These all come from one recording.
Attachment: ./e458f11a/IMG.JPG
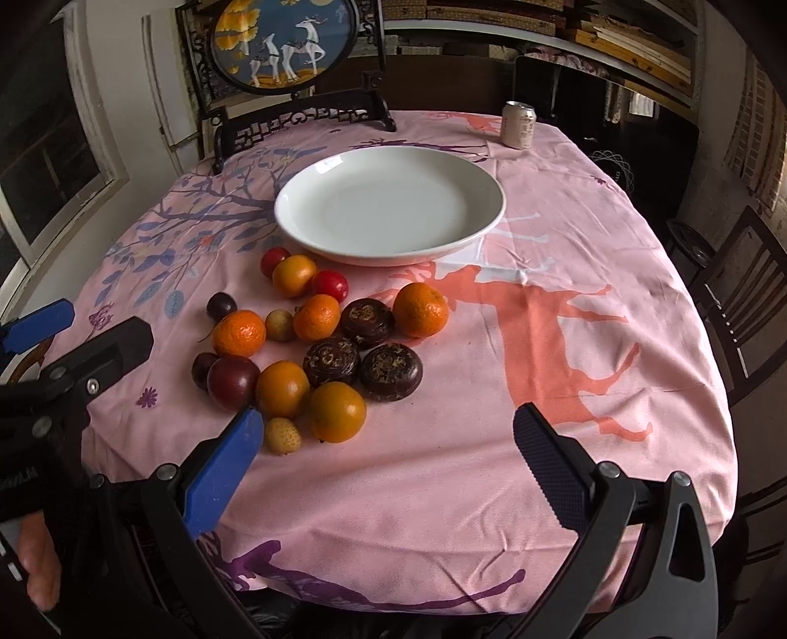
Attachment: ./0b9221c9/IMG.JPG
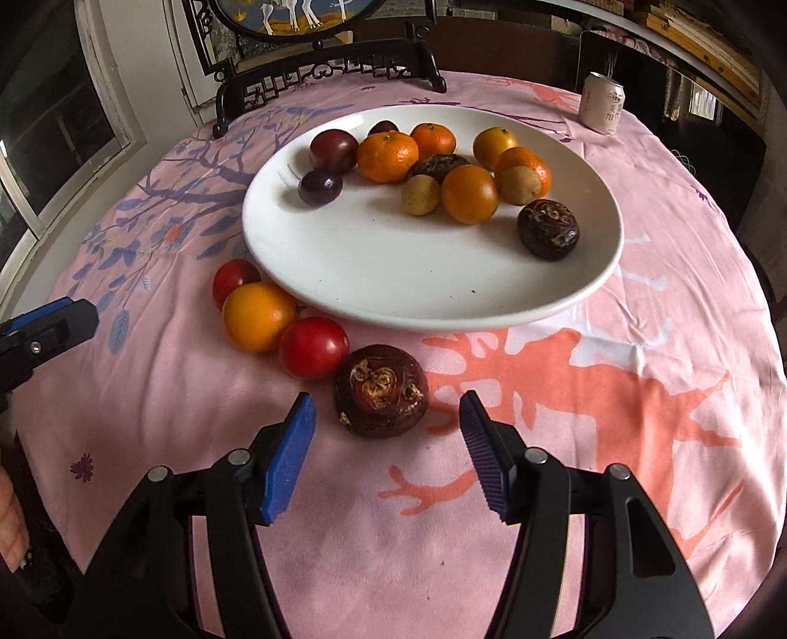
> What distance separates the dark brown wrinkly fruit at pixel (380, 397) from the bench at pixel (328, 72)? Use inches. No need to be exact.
21 in
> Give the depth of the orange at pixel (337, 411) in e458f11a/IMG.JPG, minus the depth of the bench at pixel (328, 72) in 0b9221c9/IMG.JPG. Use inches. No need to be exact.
-9 in
